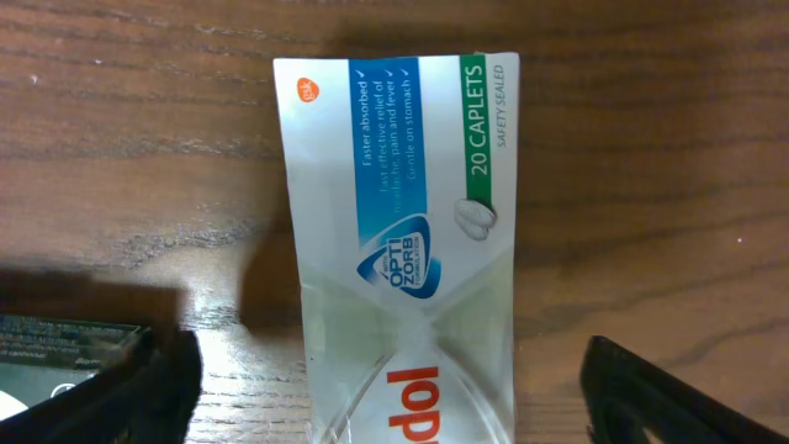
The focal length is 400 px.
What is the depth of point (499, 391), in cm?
8.9
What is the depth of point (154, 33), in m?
0.102
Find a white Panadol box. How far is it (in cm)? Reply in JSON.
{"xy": [414, 98], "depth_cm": 7.8}
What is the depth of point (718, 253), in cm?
12.1
